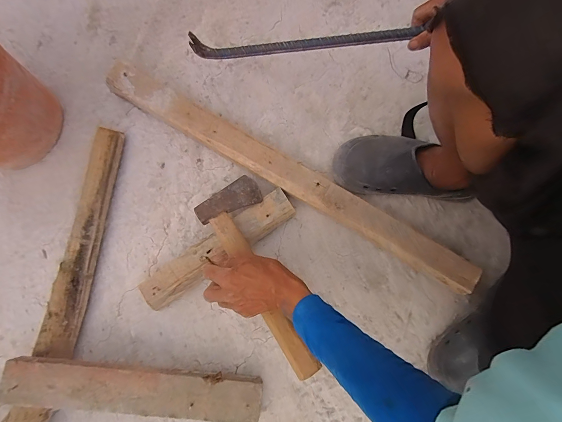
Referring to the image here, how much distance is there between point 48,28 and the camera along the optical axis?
64.9 cm

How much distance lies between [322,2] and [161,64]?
0.382m

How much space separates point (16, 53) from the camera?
0.643 metres

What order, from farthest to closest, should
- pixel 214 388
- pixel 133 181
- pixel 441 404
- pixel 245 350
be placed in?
pixel 133 181, pixel 245 350, pixel 214 388, pixel 441 404

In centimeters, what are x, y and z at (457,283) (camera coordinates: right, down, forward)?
(29.8, 12.3, 49.8)

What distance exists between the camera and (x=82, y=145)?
0.600m

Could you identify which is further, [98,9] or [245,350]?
[98,9]

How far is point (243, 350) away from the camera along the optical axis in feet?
1.716

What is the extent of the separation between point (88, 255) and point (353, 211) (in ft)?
1.580

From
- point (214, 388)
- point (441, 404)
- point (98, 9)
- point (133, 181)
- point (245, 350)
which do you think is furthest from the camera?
point (98, 9)

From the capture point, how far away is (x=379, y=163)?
0.529 metres

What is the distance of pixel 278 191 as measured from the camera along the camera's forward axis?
54.5 cm

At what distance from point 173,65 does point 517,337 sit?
0.752 meters

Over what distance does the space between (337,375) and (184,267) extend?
0.310 m

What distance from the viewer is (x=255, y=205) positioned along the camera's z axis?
0.537 metres

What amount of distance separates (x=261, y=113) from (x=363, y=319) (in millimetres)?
445

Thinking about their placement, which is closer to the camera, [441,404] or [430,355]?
[441,404]

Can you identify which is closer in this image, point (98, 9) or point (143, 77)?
point (143, 77)

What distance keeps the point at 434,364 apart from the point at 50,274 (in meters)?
0.697

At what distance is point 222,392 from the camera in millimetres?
465

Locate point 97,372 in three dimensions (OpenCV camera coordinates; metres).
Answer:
(-0.281, 0.248, 0.455)

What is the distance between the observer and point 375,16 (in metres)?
0.652

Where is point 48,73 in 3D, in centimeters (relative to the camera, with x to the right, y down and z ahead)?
(-49.5, -29.1, 62.9)
